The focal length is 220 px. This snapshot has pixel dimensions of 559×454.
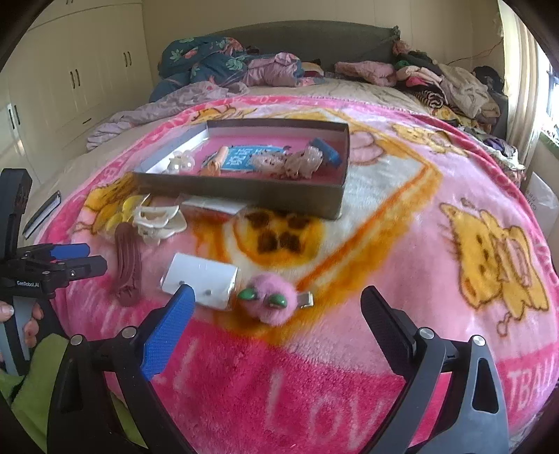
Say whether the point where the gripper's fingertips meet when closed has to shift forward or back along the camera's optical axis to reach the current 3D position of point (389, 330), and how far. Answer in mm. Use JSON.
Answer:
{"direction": "back", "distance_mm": 54}

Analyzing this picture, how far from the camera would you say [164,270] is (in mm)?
191

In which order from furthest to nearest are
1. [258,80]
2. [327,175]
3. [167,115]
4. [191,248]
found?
[258,80], [167,115], [327,175], [191,248]

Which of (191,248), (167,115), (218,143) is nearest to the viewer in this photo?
(191,248)

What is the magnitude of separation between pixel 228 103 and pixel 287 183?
626 mm

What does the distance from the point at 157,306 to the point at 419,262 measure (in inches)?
9.73

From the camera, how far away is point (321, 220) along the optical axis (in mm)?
220

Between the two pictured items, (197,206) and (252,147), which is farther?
(252,147)

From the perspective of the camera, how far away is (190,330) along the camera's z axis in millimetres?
152

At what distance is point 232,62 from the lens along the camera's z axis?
1.019 meters

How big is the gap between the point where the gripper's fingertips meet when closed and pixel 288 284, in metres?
0.023

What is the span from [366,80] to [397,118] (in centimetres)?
107.7

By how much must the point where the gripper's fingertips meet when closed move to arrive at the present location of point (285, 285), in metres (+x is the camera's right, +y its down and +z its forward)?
(0.005, 0.003, 0.020)

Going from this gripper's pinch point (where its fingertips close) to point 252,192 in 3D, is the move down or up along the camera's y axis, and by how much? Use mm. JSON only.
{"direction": "up", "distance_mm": 75}

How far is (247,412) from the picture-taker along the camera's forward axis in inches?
4.28

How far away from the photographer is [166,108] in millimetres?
840

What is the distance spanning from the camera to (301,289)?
172 mm

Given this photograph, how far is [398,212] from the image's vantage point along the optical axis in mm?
213

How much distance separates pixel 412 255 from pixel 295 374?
147mm

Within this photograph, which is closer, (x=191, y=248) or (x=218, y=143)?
(x=191, y=248)

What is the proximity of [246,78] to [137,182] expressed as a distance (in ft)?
4.001

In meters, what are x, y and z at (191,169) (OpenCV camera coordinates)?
(-0.134, -0.094, 0.309)

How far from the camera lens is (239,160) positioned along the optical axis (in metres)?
0.323

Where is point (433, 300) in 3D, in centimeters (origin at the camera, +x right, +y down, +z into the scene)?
(13.5, 6.1, 14.3)

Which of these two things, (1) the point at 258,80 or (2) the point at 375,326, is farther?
(1) the point at 258,80

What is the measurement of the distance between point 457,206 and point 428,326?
0.197 metres

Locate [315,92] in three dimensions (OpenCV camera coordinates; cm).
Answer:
(18.3, -66.9, 88.2)
